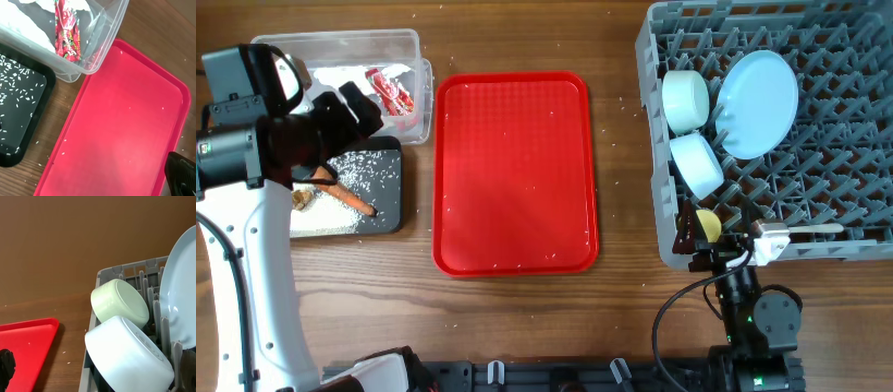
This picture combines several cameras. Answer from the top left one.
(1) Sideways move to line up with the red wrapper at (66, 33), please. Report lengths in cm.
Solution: 2.9 cm to the left
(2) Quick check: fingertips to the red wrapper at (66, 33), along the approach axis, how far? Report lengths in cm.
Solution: 30.1 cm
